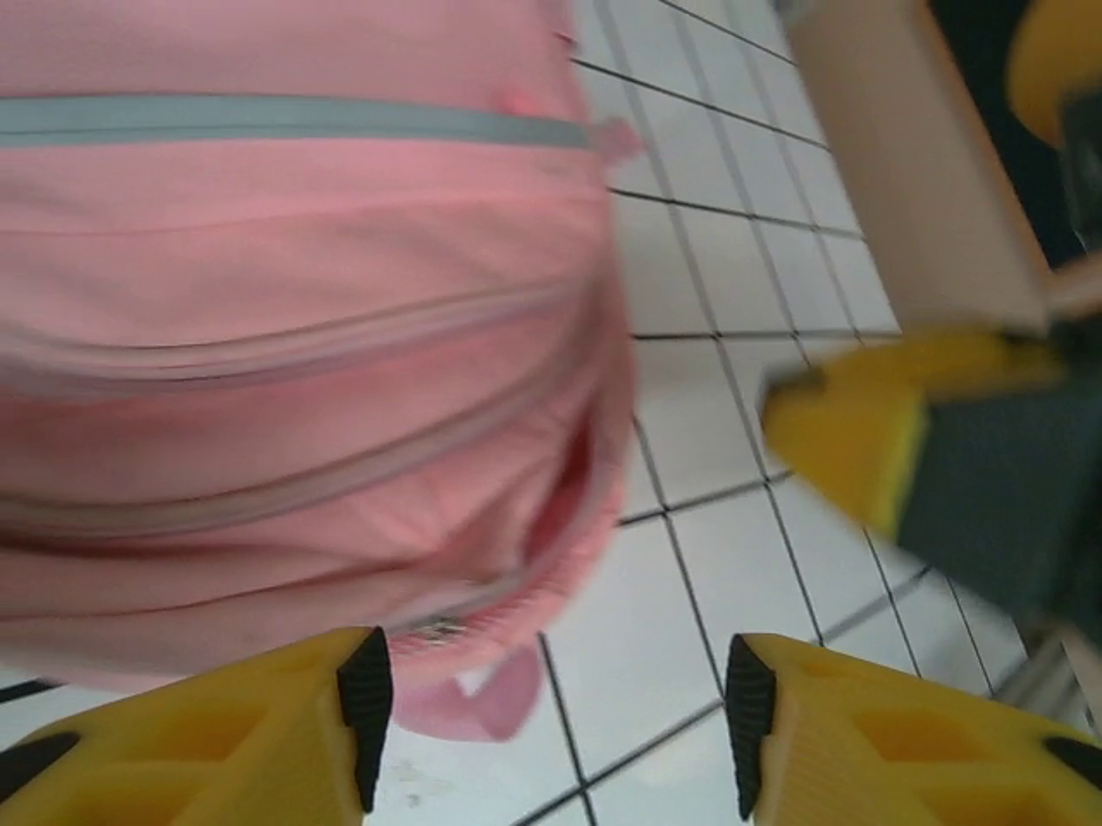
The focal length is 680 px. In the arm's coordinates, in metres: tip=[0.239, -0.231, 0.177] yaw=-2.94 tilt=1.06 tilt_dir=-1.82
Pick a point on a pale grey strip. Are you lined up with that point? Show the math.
Pale grey strip: pixel (260, 117)
Spot straight below the gripper: (225, 703)
Offset right in the picture ≈ -0.046 m (as if seen from straight overhead; perspective puts the point's pixel right of the landing spot)
Offset up in the picture ≈ 0.126 m
Picture right, in the arm's axes = (cos(yaw), sin(yaw)) = (cos(-2.94), sin(-2.94)) = (-0.980, -0.200)
Picture up, in the arm's axes = (-sin(yaw), cos(yaw)) = (0.200, -0.980)
Move = offset right × picture right + offset up × picture up = -0.046 × (-0.980, -0.200) + 0.126 × (0.200, -0.980) = (0.070, -0.114) m
Target = tip + move = (0.239, -0.231) + (0.070, -0.114) = (0.309, -0.345) m
Length of the move = √(0.070² + (-0.114)²) = 0.134 m
Lined up (within 0.02 m)? 0.134 ≥ 0.02, so no
